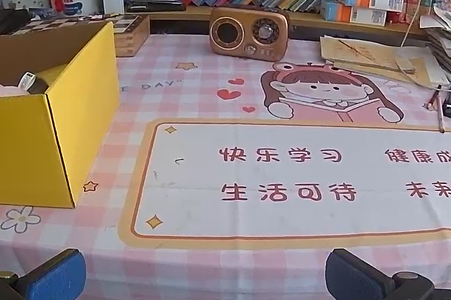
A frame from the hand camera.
Tell me which of the pencil located at (439, 112) and the white tag located at (30, 82) sits nearer to the lens.
The white tag

Which is at a greater distance from the camera, the printed mat located at (321, 174) or the brown retro radio located at (249, 33)?
The brown retro radio

what length is the brown retro radio located at (249, 33)
14.1cm

